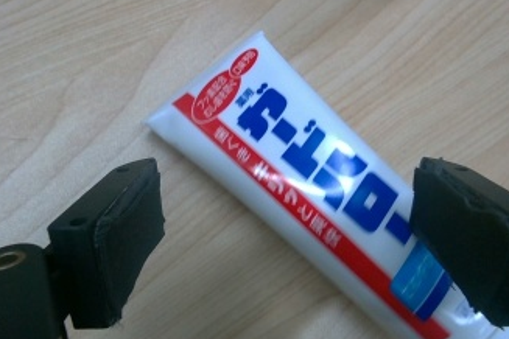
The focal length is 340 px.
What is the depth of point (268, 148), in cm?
11.4
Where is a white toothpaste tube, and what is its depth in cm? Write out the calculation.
Location: (248, 122)
Endpoints: (317, 268), (404, 184)
Size in pixels = sqrt((404 - 317)**2 + (268 - 184)**2) = 121 px
True size ~ 3.9 cm
Depth = focal length * true size / size in pixels = 340 * 3.9 / 121 = 11.0 cm
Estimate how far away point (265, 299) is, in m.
0.125
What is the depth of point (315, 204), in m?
0.106
